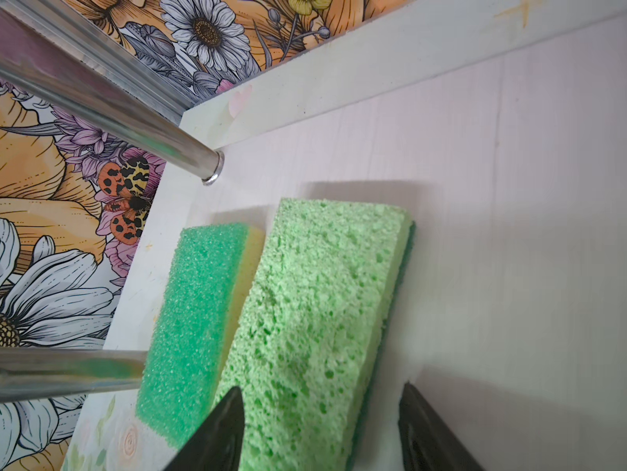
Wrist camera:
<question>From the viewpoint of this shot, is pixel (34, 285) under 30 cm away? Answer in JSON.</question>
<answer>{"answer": false}</answer>
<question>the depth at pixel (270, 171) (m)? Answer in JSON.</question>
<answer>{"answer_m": 0.189}</answer>
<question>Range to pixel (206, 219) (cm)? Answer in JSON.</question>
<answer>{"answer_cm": 22.2}</answer>
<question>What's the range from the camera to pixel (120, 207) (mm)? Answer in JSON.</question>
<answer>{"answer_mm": 495}</answer>
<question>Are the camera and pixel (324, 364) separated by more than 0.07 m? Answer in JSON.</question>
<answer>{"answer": true}</answer>
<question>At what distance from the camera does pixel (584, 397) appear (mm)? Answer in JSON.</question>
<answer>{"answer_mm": 69}</answer>
